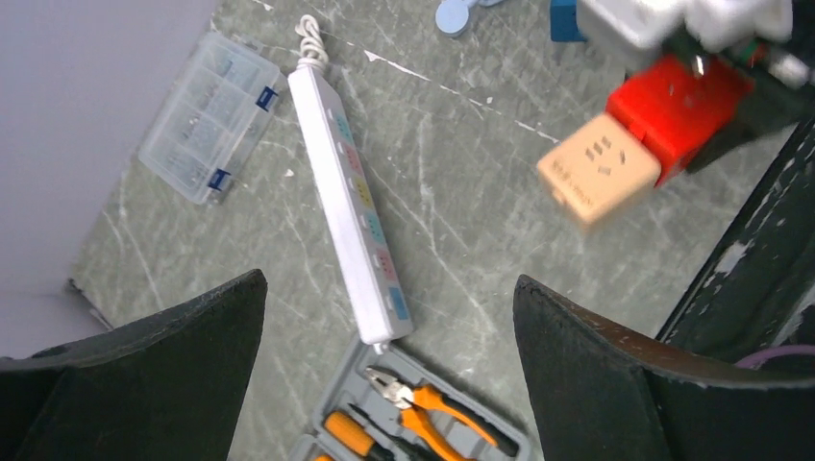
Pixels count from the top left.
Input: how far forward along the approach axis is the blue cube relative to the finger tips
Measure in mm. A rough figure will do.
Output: 340
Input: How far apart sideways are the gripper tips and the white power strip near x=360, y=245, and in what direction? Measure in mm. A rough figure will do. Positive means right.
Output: -38
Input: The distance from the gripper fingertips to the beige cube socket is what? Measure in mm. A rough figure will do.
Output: 185
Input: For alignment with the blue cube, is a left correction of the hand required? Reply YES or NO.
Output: NO.
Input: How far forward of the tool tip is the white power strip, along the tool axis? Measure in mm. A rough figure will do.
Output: 156
